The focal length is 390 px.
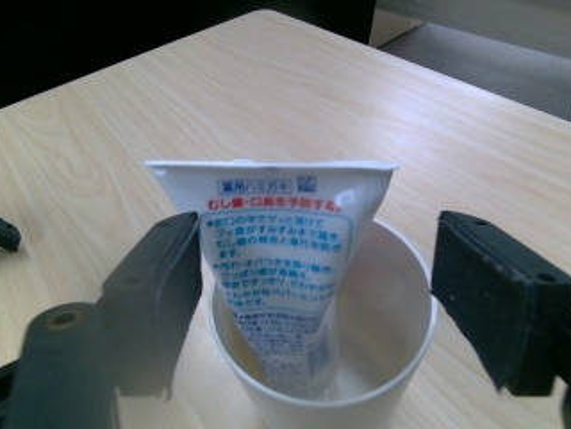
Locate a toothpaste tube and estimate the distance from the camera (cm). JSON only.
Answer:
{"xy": [281, 269], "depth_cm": 11.0}

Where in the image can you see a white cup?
[404, 340]

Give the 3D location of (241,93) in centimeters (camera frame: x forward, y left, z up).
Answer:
(41.7, 4.7, 13.0)

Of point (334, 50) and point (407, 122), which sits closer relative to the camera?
point (407, 122)

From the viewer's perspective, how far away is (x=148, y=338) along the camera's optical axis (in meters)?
0.068

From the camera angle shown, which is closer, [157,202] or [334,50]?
[157,202]

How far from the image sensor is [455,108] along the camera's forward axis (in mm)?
359

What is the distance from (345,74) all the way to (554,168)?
22.4 centimetres

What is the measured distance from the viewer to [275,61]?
0.462m

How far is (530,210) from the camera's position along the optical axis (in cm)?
26.8

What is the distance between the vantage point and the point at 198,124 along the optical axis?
38.4 centimetres

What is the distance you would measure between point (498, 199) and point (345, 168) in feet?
0.755

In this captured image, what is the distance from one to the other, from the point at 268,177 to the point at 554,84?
68.43 inches

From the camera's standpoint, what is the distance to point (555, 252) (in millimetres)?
243

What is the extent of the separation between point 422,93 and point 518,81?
55.68 inches

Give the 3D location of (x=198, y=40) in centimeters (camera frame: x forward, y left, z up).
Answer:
(52.9, 11.9, 23.9)

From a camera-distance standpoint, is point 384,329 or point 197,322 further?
point 197,322

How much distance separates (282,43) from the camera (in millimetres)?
494

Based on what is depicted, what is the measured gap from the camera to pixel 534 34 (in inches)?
46.44
